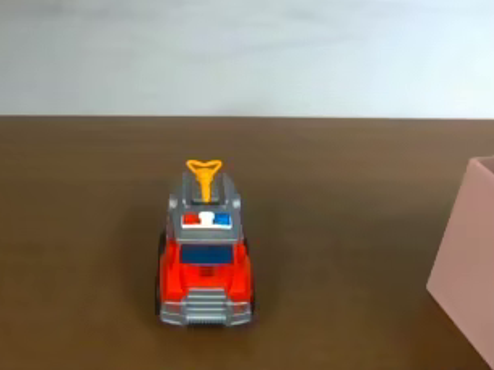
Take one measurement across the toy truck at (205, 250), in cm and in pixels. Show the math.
Real size ~ 10.7 cm
Edges: (205, 162), (205, 323)
Apparent size = 323 - 162 = 161 px
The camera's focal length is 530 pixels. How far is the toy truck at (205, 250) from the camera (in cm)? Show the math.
Depth = focal length * real size / apparent size = 530 * 10.7 / 161 = 35.2 cm
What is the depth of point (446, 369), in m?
0.314
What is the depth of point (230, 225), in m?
0.316
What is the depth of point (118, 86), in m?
0.614
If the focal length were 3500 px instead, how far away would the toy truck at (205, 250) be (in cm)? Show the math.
Depth = focal length * real size / apparent size = 3500 * 10.7 / 161 = 232.6 cm
